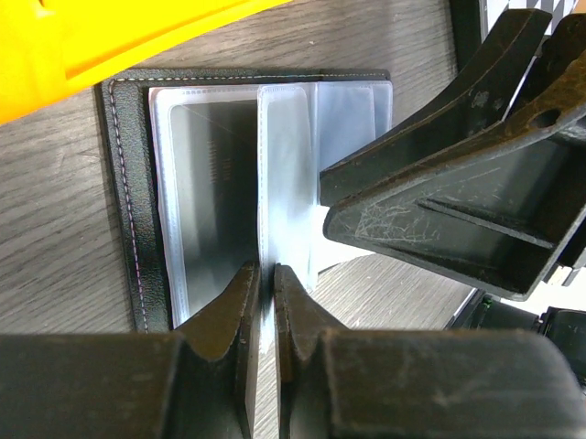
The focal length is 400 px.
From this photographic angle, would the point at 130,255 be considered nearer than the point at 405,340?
No

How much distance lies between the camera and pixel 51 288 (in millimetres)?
113

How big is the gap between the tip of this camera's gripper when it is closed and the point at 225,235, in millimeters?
21

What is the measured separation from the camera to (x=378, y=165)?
17.8cm

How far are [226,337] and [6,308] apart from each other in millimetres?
72

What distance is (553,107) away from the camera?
0.13 metres

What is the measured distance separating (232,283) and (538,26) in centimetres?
16.1

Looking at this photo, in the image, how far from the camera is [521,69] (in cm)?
17.0

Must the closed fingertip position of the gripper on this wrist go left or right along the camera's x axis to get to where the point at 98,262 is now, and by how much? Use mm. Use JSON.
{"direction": "left", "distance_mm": 51}

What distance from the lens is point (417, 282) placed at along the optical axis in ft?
1.11

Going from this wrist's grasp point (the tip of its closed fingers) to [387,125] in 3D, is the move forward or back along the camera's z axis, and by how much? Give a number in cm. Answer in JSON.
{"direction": "forward", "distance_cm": 6.7}

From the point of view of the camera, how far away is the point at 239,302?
100 mm

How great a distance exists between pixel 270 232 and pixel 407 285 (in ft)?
0.67

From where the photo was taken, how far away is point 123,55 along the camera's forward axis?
0.260 ft

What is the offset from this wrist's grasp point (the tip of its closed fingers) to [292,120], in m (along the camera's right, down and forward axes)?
(0.011, -0.058, 0.010)

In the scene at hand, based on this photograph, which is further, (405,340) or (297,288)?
(297,288)

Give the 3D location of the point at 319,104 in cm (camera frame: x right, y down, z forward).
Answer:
(1.1, -5.1, 17.5)

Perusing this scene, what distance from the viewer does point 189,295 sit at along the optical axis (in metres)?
0.15

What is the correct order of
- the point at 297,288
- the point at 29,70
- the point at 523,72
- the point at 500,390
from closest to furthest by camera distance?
1. the point at 500,390
2. the point at 29,70
3. the point at 297,288
4. the point at 523,72

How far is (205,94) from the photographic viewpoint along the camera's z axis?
13.4cm

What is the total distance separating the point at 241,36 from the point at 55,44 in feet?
0.29

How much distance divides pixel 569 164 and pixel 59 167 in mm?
163

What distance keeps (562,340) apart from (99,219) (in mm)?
469

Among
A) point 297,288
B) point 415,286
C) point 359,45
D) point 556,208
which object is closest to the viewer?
point 297,288

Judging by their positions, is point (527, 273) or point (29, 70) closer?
point (29, 70)

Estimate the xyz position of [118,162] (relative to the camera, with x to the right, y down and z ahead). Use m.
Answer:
(-0.054, -0.018, 0.119)

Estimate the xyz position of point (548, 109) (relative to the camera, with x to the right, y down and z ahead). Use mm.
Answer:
(81, -35, 129)
